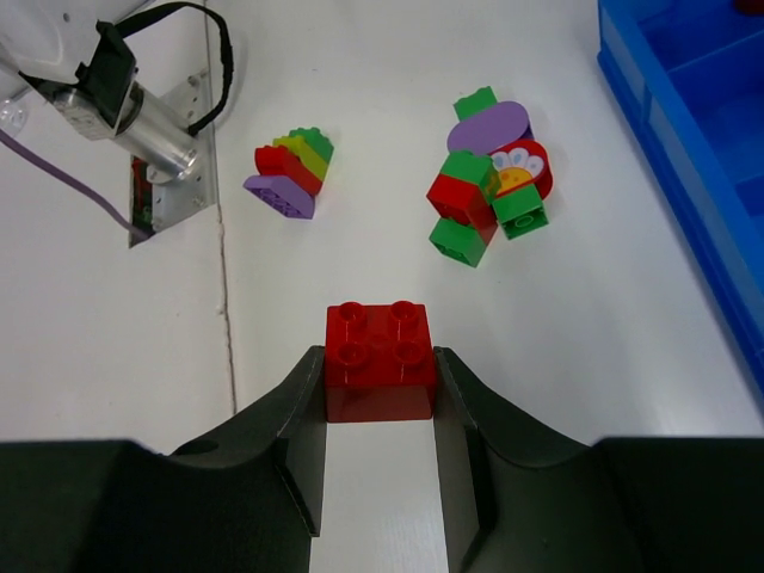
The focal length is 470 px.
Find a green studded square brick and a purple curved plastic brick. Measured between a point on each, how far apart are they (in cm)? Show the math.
Green studded square brick: pixel (457, 241), depth ≈ 33.5 cm
Purple curved plastic brick: pixel (494, 128), depth ≈ 35.0 cm
Gap across the image ≈ 9.2 cm
Depth gap = 35.0 - 33.5 = 1.5 cm
Distance = √(gap across the image² + depth gap²) = √(9.2² + 1.5²) = 9.3 cm
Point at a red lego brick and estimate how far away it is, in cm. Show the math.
Pixel: (380, 358)
Opposite edges: (379, 306), (381, 421)
Size in pixels = √((381 - 379)² + (421 - 306)²) = 115 px
True size ≈ 3.5 cm
Depth = focal length × true size / size in pixels = 470 × 3.5 / 115 = 14.3 cm
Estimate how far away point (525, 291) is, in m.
0.336
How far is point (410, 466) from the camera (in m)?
0.333
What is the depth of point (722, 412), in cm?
26.7
